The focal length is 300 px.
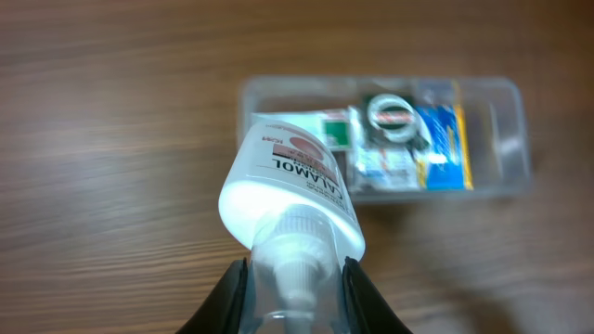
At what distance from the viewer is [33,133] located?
1.203ft

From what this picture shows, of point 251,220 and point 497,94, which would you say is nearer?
point 251,220

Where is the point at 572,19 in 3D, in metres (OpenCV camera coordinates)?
(0.442, -0.239, 0.483)

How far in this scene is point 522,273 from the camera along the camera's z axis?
1.374ft

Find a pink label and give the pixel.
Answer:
[310,161]

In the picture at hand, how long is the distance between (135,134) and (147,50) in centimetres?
11.4

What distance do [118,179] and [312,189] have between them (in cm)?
34.6

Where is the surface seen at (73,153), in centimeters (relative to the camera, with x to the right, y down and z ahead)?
(-27.8, -1.8, 36.9)

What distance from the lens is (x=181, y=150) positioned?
0.385 m

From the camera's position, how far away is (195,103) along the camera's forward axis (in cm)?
39.5

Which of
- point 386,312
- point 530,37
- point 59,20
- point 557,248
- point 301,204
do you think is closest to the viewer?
point 386,312

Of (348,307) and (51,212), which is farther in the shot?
(51,212)

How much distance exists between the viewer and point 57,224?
1.168ft

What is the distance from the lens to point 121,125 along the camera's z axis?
380mm

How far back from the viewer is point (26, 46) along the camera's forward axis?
0.379 m

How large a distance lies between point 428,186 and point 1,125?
529 millimetres

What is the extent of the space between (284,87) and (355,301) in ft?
1.224

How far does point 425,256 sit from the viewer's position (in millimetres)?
405
